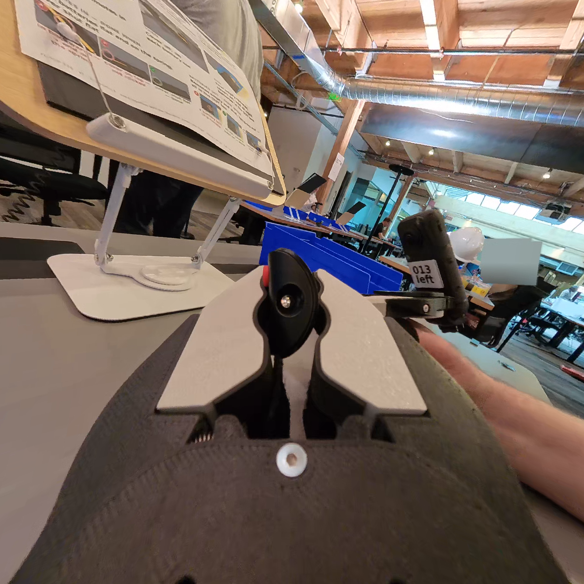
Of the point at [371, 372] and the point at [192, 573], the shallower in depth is the point at [192, 573].
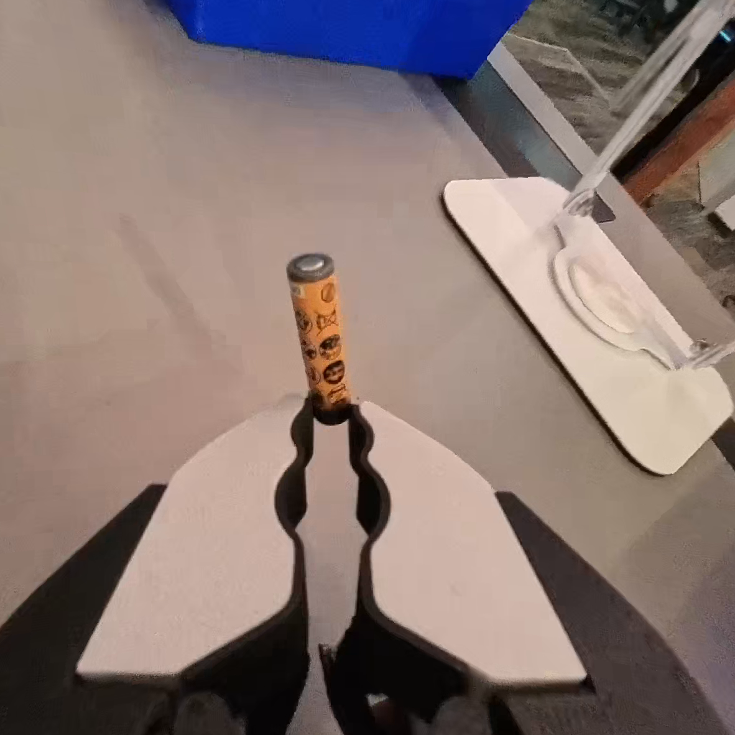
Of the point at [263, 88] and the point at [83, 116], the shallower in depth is the point at [83, 116].
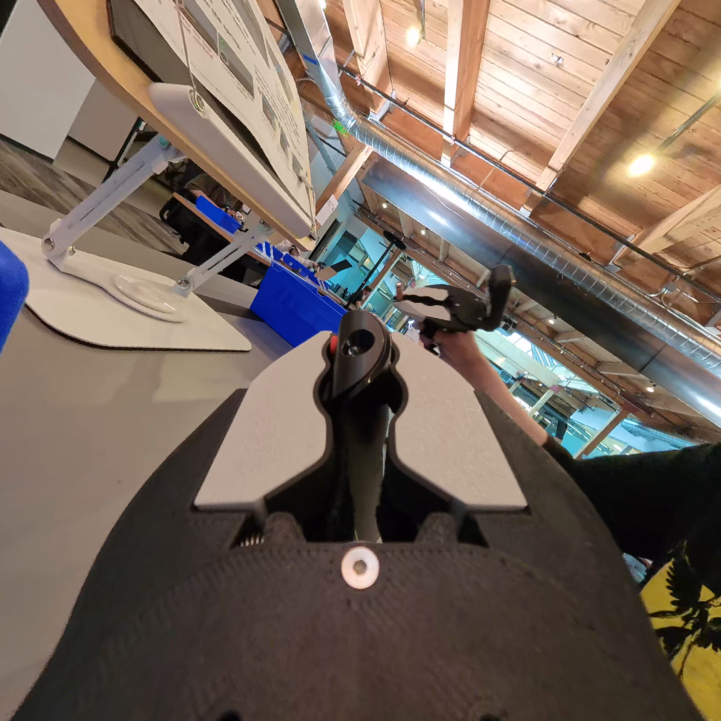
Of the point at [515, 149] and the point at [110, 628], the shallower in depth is the point at [110, 628].
